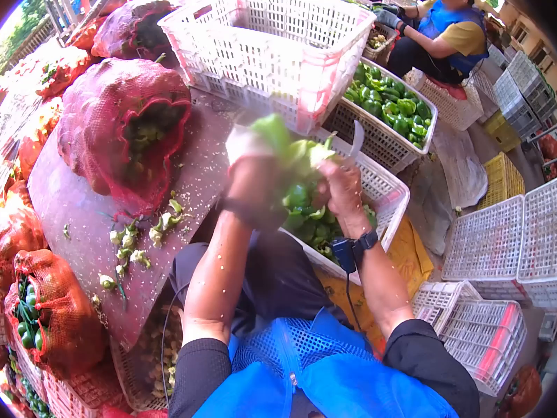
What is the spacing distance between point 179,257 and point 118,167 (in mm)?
271

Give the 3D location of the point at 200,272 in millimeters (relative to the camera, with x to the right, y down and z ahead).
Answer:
(-118, 97, 301)

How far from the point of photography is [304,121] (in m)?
0.50

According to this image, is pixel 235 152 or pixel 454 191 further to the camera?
pixel 454 191

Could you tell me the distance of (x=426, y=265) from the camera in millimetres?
790

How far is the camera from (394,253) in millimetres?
826

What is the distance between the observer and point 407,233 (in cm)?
82.7

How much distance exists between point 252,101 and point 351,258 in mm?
481

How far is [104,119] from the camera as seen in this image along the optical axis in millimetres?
343

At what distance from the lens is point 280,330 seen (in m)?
0.33

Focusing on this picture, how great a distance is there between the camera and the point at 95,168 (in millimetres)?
374

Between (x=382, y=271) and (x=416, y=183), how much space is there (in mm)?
746

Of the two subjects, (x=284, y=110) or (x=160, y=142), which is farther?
(x=160, y=142)

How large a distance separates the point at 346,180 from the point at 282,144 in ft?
0.41

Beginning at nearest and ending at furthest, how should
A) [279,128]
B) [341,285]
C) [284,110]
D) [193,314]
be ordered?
[193,314]
[279,128]
[284,110]
[341,285]

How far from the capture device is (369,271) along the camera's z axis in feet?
1.21

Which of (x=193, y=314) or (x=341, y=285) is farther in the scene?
(x=341, y=285)

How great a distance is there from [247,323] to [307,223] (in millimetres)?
336

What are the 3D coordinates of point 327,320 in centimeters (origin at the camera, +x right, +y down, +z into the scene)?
(9.5, 21.4, 36.5)

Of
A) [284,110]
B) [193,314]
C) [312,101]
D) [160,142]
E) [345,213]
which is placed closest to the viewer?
[193,314]

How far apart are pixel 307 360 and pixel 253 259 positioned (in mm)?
204

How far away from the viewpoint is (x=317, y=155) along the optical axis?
0.34 metres

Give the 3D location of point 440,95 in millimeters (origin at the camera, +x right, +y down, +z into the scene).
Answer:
(963, -672, 857)
